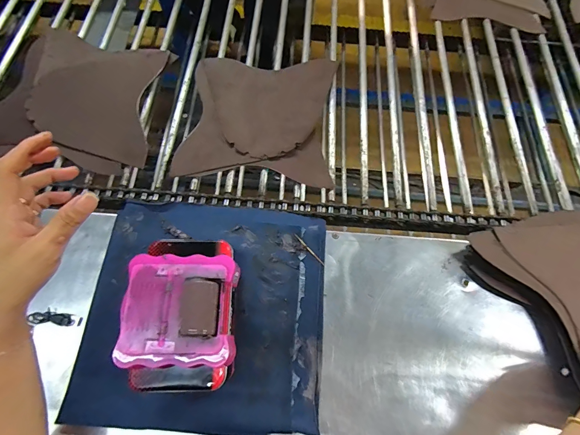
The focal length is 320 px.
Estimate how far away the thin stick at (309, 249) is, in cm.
48.2
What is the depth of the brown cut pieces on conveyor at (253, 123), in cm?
59.2
